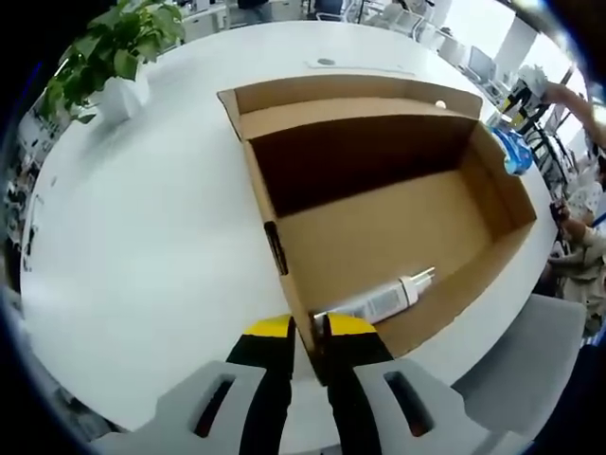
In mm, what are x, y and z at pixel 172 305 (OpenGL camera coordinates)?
(-140, -81, -156)

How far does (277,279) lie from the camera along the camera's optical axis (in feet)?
0.576

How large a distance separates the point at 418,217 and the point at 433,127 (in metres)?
0.103

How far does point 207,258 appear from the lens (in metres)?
0.177

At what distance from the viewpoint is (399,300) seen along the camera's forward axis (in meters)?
0.144

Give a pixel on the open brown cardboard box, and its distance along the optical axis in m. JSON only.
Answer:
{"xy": [379, 209], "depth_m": 0.200}

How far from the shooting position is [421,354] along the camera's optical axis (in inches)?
5.99

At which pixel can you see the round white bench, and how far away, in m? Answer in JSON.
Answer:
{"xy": [142, 238], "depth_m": 0.178}

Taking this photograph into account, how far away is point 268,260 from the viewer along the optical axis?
0.594ft

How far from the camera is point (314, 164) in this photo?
0.162m

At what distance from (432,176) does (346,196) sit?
0.131 meters

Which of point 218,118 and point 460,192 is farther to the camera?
point 218,118

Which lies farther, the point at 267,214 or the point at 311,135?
the point at 311,135

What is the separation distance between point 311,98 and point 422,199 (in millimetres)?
201

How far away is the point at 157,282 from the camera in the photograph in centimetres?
16.3

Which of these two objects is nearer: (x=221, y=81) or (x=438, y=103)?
(x=438, y=103)

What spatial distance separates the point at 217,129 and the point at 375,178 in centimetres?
22.3

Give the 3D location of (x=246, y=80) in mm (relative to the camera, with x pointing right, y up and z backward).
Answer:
(-120, 275, -290)

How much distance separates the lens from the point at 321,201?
0.199m
